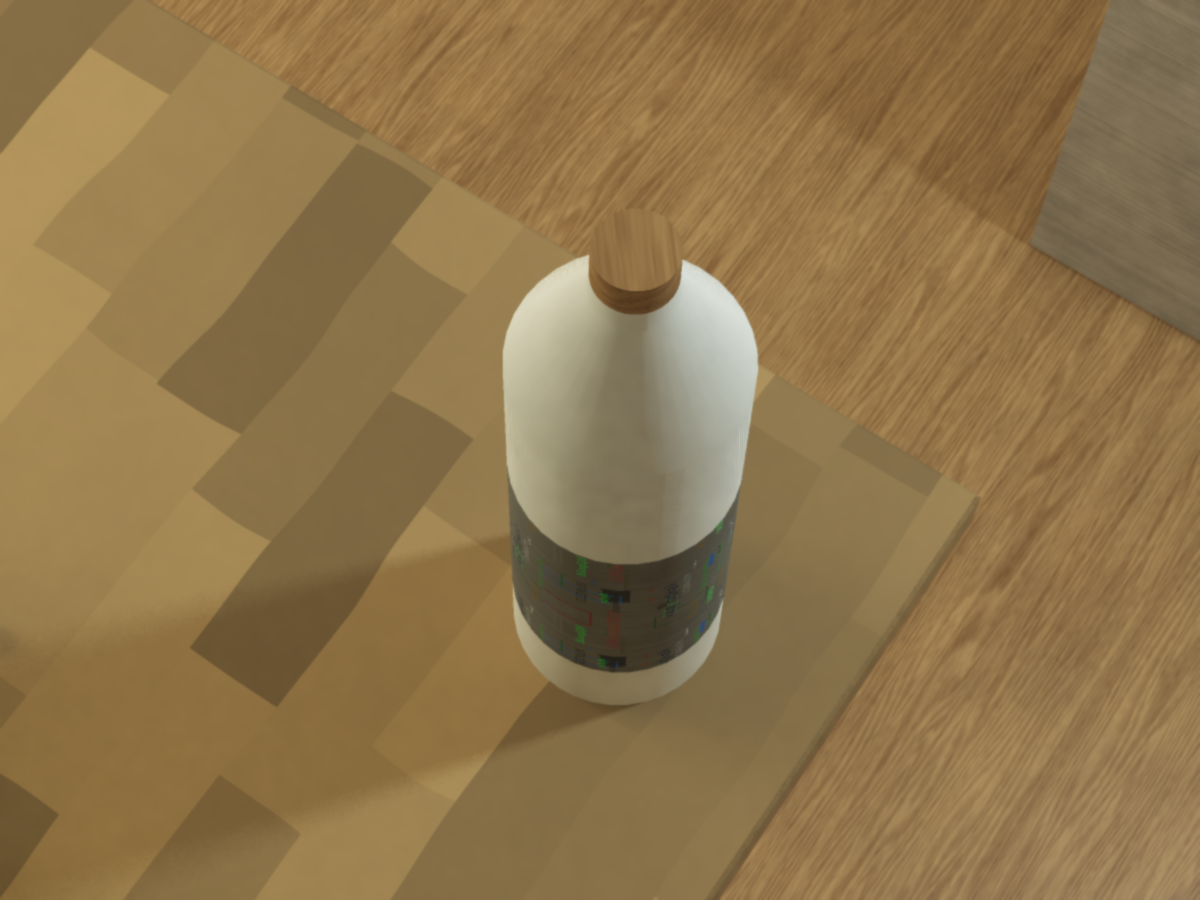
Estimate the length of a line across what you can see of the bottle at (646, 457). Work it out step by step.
Physical span ≈ 8.4 cm
Opposite edges: (507, 457), (744, 457)
Span in pixels = 744 − 507 = 237 px
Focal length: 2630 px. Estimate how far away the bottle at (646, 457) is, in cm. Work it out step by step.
Distance = focal length × physical span ÷ span in pixels = 2630 × 8.4 ÷ 237 = 93.2 cm
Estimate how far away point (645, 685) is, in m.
1.080
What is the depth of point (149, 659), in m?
1.104
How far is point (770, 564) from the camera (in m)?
1.125
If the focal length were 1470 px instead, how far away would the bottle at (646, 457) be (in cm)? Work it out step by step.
Distance = focal length × physical span ÷ span in pixels = 1470 × 8.4 ÷ 237 = 52.1 cm
